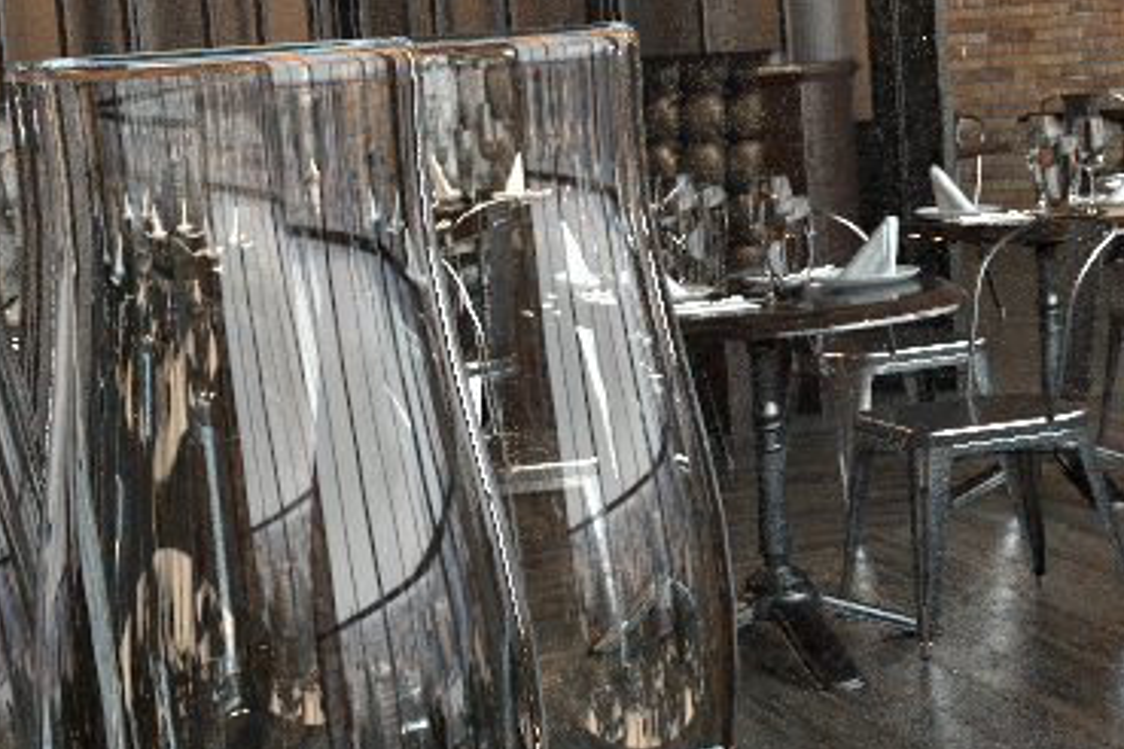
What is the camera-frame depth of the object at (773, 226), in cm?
537.0
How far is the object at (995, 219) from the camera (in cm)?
699.1
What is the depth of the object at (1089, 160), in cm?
698.5
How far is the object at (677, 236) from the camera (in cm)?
565.7
